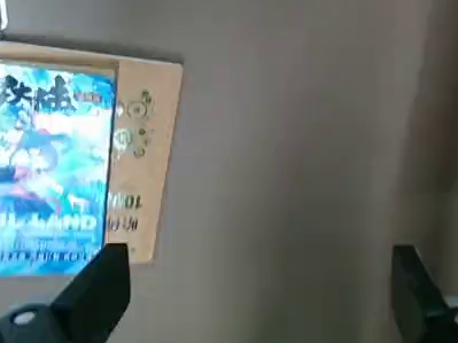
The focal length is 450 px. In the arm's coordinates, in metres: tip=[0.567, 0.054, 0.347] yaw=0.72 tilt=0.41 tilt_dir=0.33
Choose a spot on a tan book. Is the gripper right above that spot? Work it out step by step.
Tan book: at (141, 158)
Where the gripper would land: (160, 73)
Error right in the picture ≈ -0.027 m
Error up in the picture ≈ -0.092 m
Picture right, in the arm's axes = (cos(yaw), sin(yaw)) = (cos(0.72), sin(0.72)) = (0.752, 0.659)
Picture up, in the arm's axes = (-sin(yaw), cos(yaw)) = (-0.659, 0.752)
Move = error right × picture right + error up × picture up = -0.027 × (0.752, 0.659) + (-0.092) × (-0.659, 0.752) = (0.040, -0.087) m
Goal = tip + move = (0.567, 0.054) + (0.040, -0.087) = (0.607, -0.033) m
Length of the move = √(0.040² + (-0.087)²) = 0.096 m
Lined up (within 0.02 m)? 0.096 ≥ 0.02, so no
